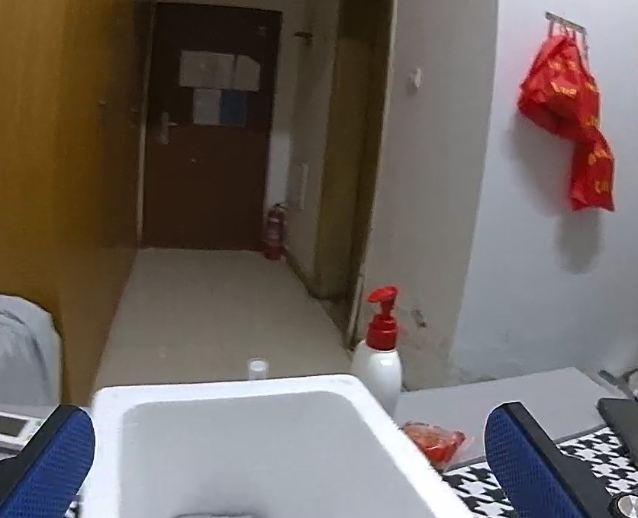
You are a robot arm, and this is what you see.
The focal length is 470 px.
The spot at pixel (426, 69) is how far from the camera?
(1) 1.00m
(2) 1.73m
(2) 1.73m
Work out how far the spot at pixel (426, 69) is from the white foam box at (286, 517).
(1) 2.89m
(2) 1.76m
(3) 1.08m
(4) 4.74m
(2) 1.76m
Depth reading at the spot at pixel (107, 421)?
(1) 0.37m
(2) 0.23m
(2) 0.23m
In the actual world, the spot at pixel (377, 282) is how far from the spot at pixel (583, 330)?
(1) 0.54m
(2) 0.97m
(2) 0.97m
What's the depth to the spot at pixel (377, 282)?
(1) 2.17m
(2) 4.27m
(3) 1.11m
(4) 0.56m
(1) 2.17m
